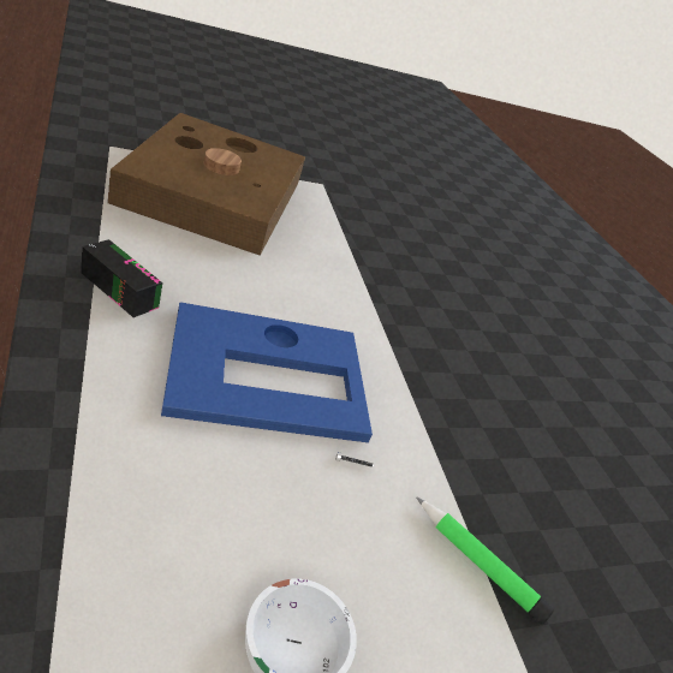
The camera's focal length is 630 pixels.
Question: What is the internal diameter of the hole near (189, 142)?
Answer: 3 centimeters

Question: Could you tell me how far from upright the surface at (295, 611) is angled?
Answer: 90 degrees

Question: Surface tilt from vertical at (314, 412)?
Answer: 90 degrees

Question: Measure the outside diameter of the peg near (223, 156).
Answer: 3 centimeters

